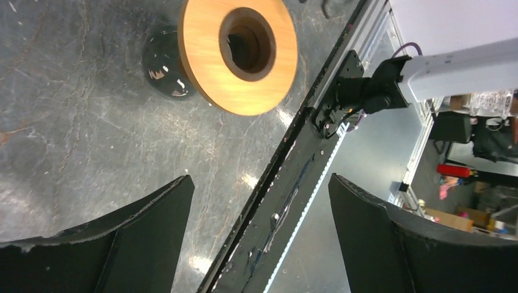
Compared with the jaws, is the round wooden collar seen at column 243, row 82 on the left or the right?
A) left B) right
A
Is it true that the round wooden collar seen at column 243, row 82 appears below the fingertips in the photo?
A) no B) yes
A
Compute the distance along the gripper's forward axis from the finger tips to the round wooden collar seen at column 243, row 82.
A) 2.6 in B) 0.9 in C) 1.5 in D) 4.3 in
D
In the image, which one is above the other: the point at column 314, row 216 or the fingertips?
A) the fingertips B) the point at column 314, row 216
A
